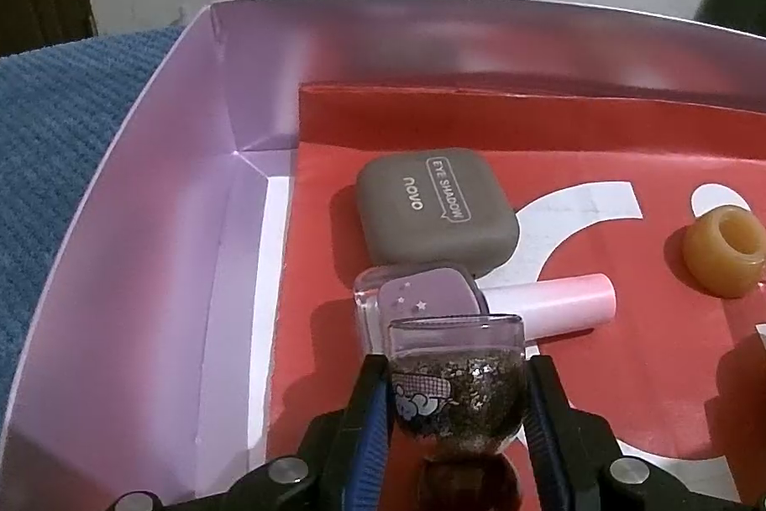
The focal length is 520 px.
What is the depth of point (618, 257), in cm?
18.7
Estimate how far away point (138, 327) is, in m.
0.10
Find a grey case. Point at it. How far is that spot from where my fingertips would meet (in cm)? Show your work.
Where the fingertips would meet: at (453, 374), depth ≈ 13.1 cm
Grey case: at (428, 206), depth ≈ 16.4 cm
Ahead = object depth − fingertip depth = 16.4 − 13.1 = 3.3 cm
Right of the fingertips ≈ -0.8 cm
Down from the fingertips ≈ -4.5 cm
Total distance = √(ahead² + right² + down²) = √(3.3² + (-0.8)² + (-4.5)²) = 5.6 cm
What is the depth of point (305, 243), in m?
0.17
